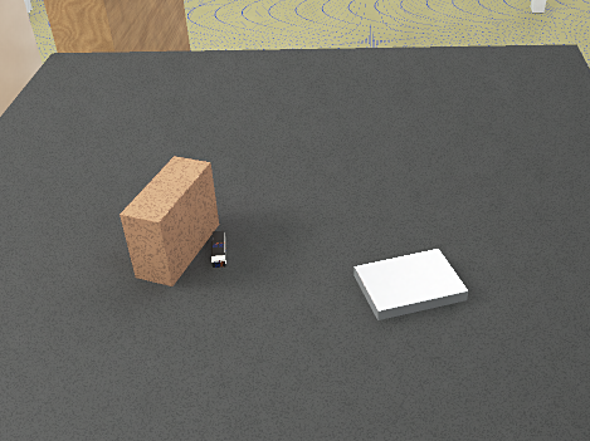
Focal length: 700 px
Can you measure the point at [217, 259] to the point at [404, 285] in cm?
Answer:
25.3
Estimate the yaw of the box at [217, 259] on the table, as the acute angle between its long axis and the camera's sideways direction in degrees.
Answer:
85
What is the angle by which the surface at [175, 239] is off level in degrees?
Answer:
90
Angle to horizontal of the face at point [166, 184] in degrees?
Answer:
0
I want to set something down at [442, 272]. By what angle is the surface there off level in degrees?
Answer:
0
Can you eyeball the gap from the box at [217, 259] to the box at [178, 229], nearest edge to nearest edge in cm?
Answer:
0.6
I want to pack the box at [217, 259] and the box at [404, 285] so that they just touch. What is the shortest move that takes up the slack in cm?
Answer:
17.5
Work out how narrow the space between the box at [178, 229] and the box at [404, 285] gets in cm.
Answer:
22.1
